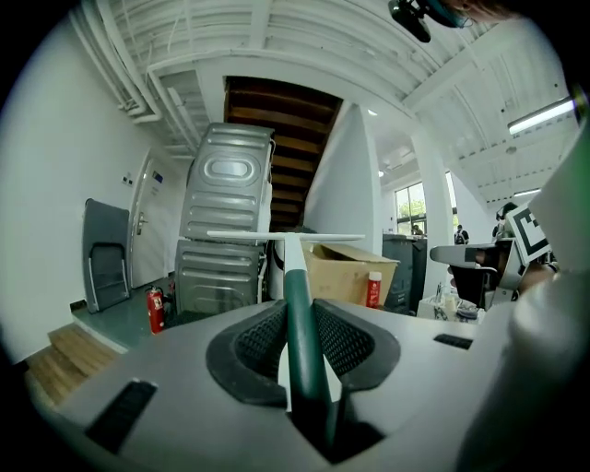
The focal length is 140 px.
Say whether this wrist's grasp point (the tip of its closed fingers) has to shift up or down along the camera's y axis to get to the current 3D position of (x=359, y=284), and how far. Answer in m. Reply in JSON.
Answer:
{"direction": "down", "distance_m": 0.192}

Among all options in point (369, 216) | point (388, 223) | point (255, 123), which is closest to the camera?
point (369, 216)

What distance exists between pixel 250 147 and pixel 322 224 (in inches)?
51.43

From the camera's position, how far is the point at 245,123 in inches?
50.90

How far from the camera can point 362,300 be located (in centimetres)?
63.1

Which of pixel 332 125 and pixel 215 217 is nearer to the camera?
pixel 215 217

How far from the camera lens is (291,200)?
2.25 metres

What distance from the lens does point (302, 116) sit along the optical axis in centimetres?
134.1

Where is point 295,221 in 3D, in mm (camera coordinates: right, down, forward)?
(-25, -238, 2677)

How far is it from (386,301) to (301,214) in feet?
6.45

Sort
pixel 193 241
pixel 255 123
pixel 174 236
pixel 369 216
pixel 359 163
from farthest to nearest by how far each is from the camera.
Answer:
pixel 174 236 → pixel 255 123 → pixel 359 163 → pixel 369 216 → pixel 193 241

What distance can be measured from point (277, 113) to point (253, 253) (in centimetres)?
155.7

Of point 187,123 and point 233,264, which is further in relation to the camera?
point 187,123

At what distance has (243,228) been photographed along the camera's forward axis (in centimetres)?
77.4

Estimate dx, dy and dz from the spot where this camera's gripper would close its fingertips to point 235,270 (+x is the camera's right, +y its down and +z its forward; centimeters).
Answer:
(-35.6, 15.5, 63.0)

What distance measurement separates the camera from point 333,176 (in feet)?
5.36

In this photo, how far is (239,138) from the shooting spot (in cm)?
77.9

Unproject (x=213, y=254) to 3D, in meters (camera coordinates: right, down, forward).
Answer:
(-0.472, 0.119, 0.716)

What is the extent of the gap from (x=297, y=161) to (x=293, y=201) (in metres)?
0.68

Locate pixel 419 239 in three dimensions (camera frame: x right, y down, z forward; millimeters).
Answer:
(1424, 61, 1303)

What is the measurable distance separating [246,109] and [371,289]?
6.470 ft

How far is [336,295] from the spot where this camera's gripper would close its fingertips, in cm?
57.2

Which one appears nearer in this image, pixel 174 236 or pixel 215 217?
pixel 215 217

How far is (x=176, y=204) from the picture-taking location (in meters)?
2.19

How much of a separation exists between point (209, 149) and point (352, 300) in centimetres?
121.0

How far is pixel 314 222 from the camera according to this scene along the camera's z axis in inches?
83.82

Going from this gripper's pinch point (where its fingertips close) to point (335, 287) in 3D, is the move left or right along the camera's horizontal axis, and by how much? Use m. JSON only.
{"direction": "right", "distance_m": 0.167}
